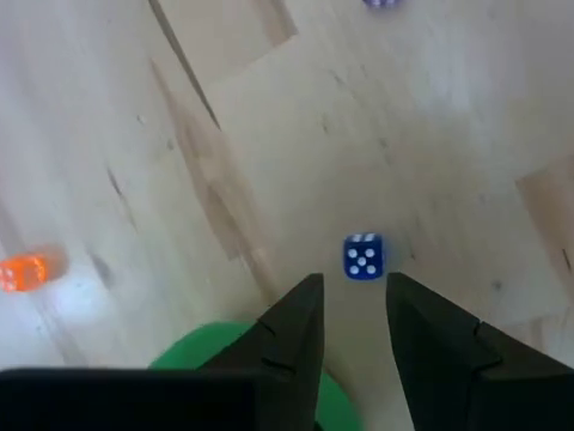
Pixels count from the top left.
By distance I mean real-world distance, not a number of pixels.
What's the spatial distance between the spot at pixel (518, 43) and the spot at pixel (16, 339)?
approx. 260 mm

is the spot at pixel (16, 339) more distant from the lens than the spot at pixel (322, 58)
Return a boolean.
true

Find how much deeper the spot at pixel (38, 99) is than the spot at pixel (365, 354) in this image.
approx. 30 mm

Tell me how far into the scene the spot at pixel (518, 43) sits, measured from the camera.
approx. 119 mm

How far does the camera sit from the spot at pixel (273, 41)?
approx. 144 mm

